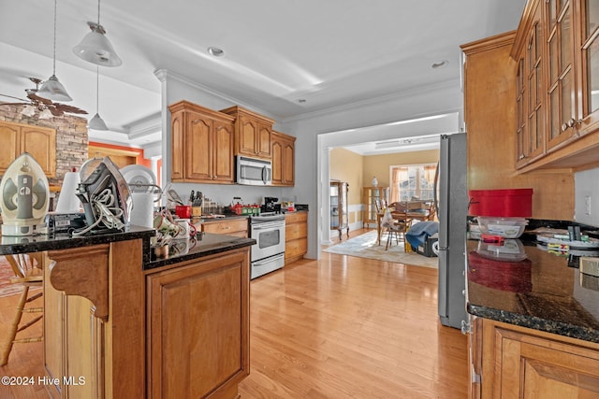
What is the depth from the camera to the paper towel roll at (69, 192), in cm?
128.7
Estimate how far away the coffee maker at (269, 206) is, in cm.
435.5
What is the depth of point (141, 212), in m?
1.161
